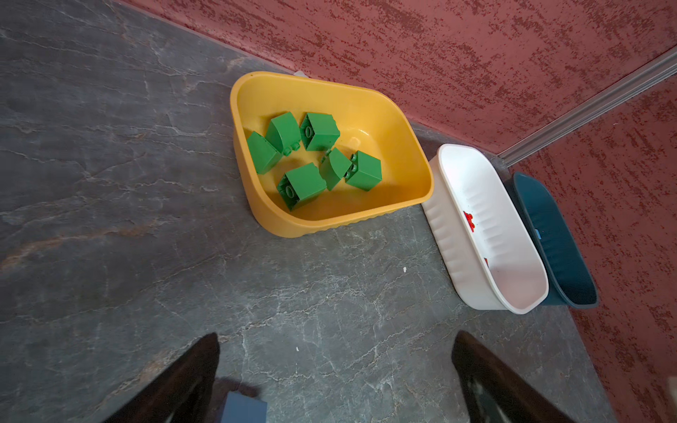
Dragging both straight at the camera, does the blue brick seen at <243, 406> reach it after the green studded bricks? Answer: No
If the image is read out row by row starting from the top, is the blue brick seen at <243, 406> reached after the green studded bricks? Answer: Yes
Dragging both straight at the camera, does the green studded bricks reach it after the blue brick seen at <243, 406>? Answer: Yes
